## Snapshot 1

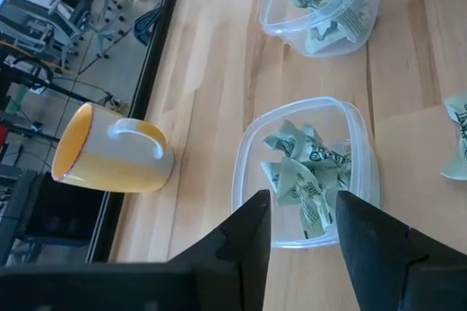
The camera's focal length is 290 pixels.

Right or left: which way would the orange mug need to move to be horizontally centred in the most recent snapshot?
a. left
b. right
b
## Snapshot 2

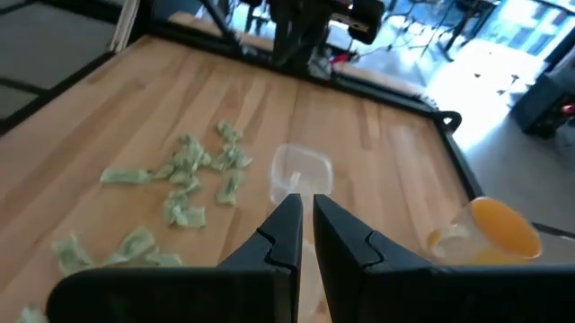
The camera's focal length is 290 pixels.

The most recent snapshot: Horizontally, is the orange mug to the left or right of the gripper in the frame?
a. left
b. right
b
